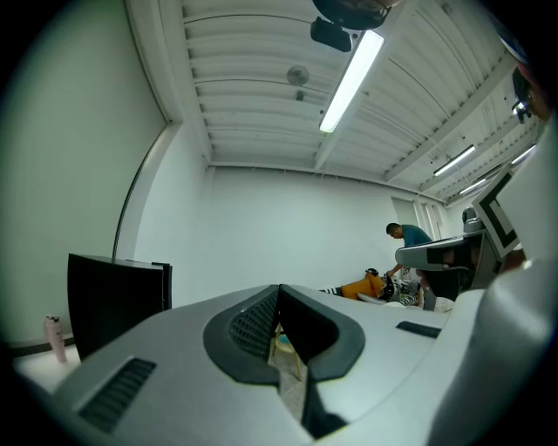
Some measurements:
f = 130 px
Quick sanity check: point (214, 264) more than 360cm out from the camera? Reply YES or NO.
NO.
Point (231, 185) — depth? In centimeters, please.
Roughly 218.0cm.
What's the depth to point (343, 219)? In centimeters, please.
About 228.5cm.
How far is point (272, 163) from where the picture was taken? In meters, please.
Around 2.206m.
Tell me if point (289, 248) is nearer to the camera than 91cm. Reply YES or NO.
NO.
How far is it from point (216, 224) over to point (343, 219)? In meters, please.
roughly 2.222m
